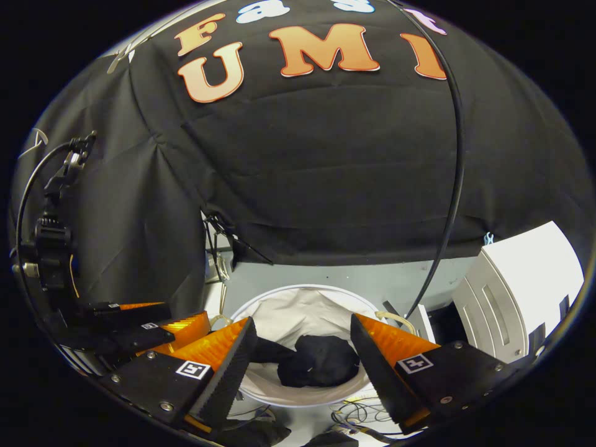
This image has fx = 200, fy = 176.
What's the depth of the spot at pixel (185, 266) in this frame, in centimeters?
96.9 centimeters
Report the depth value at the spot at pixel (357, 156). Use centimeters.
73.7 centimeters
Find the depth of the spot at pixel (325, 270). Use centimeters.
120.4 centimeters
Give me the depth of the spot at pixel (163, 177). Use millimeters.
803 millimeters
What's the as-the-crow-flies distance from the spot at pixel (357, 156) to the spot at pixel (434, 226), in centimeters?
62.6 centimeters
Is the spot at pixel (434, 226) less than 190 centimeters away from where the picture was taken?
yes
